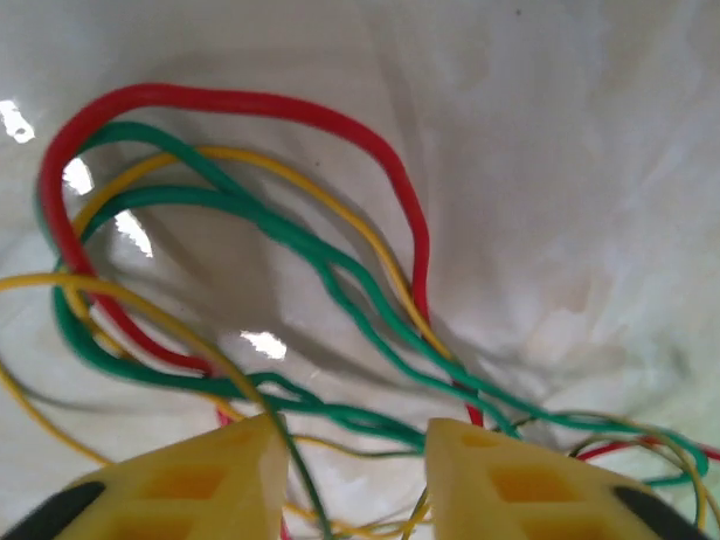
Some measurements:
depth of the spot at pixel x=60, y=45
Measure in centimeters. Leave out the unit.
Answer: 6.3
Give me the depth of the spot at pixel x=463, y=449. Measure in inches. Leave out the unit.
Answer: 3.0
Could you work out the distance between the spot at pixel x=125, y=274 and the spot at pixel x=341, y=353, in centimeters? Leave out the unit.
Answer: 5.0
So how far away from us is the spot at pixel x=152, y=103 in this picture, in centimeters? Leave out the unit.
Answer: 6.3
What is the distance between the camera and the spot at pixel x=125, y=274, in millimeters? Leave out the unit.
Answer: 84
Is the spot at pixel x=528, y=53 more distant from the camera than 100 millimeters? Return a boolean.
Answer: false
